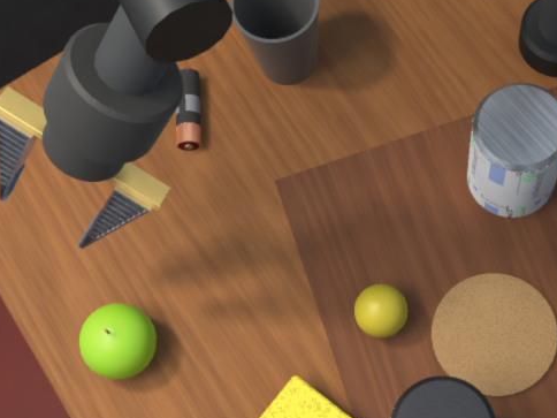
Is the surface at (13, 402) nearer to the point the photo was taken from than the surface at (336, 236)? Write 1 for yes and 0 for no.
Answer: 0
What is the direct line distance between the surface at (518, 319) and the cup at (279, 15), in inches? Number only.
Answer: 13.2
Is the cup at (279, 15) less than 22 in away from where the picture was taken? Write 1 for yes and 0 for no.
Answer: 0
